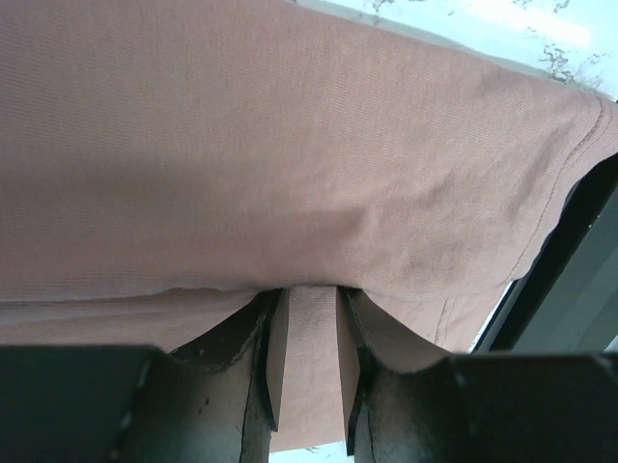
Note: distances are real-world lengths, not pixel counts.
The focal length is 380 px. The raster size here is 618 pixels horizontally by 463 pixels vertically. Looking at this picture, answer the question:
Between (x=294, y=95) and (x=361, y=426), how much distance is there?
0.286 feet

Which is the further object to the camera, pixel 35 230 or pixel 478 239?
pixel 478 239

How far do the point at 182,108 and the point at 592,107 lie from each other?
14.9 cm

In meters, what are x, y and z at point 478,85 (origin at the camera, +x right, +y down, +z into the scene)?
(0.054, -0.048, 0.123)

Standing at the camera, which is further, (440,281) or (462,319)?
(462,319)

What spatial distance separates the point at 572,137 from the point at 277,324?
0.440 ft

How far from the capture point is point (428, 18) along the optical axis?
4.64 inches

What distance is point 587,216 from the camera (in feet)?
0.683

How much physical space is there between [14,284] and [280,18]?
0.102m

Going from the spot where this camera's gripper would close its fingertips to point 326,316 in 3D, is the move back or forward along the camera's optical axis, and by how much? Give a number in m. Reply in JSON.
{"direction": "forward", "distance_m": 0.021}

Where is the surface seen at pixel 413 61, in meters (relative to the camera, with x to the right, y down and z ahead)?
(0.030, -0.051, 0.112)

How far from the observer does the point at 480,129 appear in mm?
131

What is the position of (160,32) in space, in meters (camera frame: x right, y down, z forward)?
(-0.038, -0.049, 0.092)

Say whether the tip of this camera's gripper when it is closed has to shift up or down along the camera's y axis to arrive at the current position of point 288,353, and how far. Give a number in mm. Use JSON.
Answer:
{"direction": "down", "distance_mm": 36}

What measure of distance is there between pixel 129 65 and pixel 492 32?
116 mm

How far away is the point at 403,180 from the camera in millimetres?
134

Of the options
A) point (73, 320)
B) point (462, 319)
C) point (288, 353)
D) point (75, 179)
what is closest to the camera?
point (75, 179)

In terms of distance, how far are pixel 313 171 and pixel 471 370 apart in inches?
3.76

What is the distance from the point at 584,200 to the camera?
7.98 inches

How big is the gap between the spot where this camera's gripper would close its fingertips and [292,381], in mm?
57

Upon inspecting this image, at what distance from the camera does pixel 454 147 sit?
132 millimetres

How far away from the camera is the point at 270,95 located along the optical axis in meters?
0.106

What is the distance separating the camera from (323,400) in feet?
0.609

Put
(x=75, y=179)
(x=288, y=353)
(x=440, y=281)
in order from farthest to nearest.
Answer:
1. (x=288, y=353)
2. (x=440, y=281)
3. (x=75, y=179)

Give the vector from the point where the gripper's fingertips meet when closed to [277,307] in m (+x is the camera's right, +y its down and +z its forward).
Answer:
(-0.010, 0.004, -0.032)

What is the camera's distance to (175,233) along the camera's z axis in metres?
0.118

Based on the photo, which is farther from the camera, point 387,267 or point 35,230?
point 387,267
